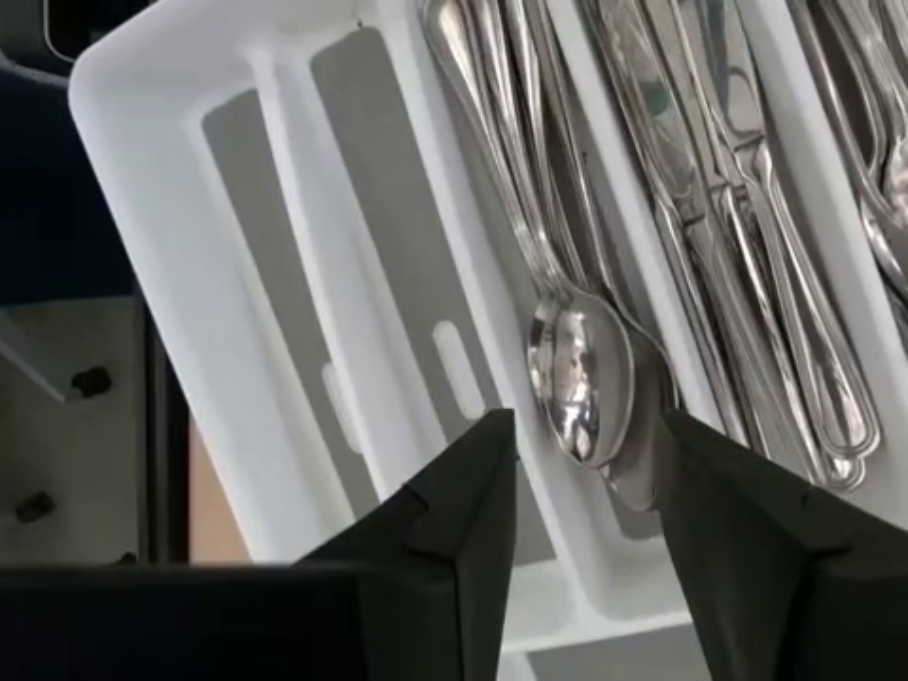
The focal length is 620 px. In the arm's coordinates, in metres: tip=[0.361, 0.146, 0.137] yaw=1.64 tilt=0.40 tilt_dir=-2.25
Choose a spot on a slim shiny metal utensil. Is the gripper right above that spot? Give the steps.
Slim shiny metal utensil: pixel (577, 350)
Going straight down, the gripper lands at: (652, 371)
Error right in the image ~ -0.024 m
Error up in the image ~ 0.007 m
Image right, in the arm's axes = (cos(yaw), sin(yaw)) = (cos(1.64), sin(1.64)) = (-0.069, 0.998)
Image up, in the arm's axes = (-sin(yaw), cos(yaw)) = (-0.998, -0.069)
Move = error right * image right + error up * image up = -0.024 * (-0.069, 0.998) + 0.007 * (-0.998, -0.069) = (-0.005, -0.024) m
Goal = tip + move = (0.361, 0.146) + (-0.005, -0.024) = (0.356, 0.122) m
Length of the move = sqrt((-0.005)**2 + (-0.024)**2) = 0.025 m
Lined up (within 0.02 m)? 0.025 >= 0.02, so no
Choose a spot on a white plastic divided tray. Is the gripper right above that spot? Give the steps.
White plastic divided tray: pixel (279, 152)
Going straight down, the gripper lands at: (652, 371)
Error right in the image ~ -0.147 m
Error up in the image ~ 0.080 m
Image right, in the arm's axes = (cos(yaw), sin(yaw)) = (cos(1.64), sin(1.64)) = (-0.069, 0.998)
Image up, in the arm's axes = (-sin(yaw), cos(yaw)) = (-0.998, -0.069)
Move = error right * image right + error up * image up = -0.147 * (-0.069, 0.998) + 0.080 * (-0.998, -0.069) = (-0.070, -0.152) m
Goal = tip + move = (0.361, 0.146) + (-0.070, -0.152) = (0.291, -0.006) m
Length of the move = sqrt((-0.070)**2 + (-0.152)**2) = 0.167 m
Lined up (within 0.02 m)? 0.167 >= 0.02, so no
